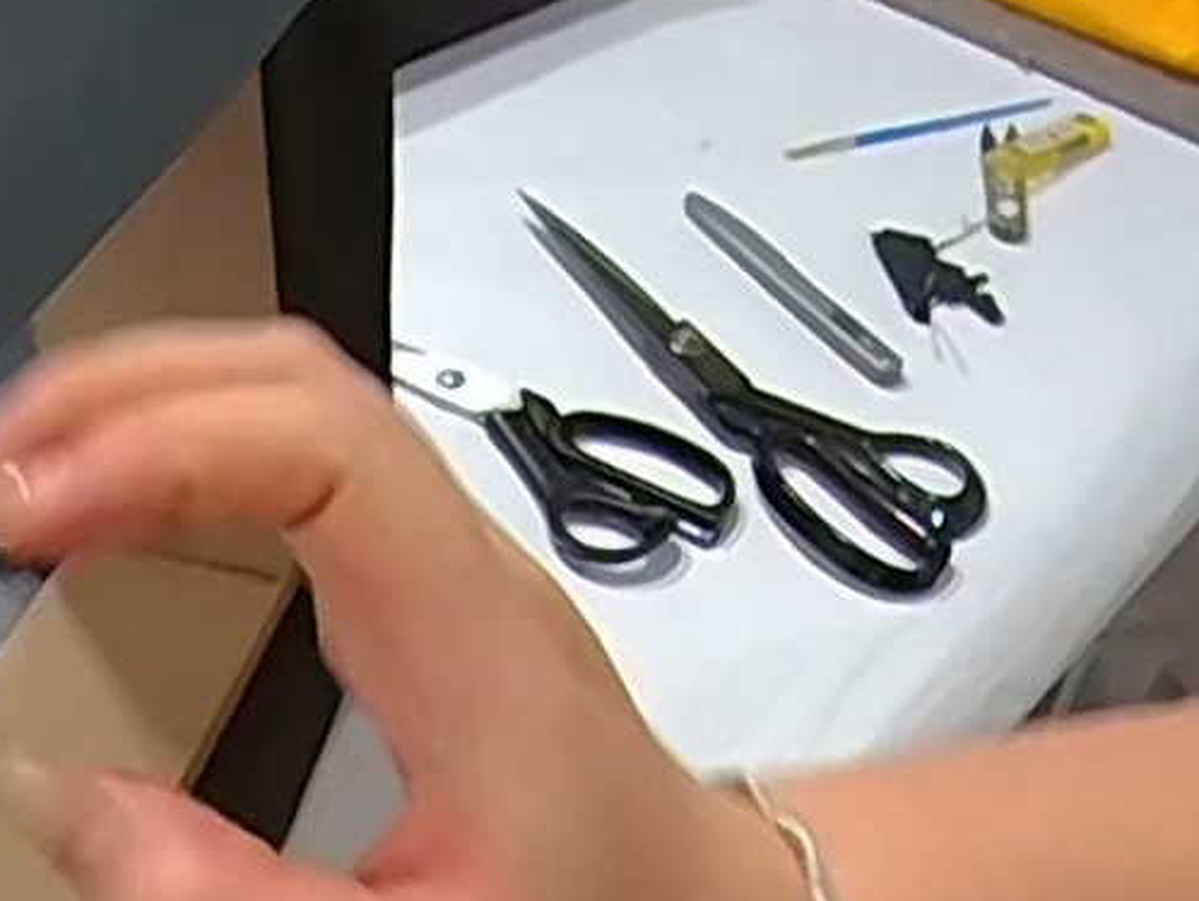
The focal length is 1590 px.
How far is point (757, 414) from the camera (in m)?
0.630
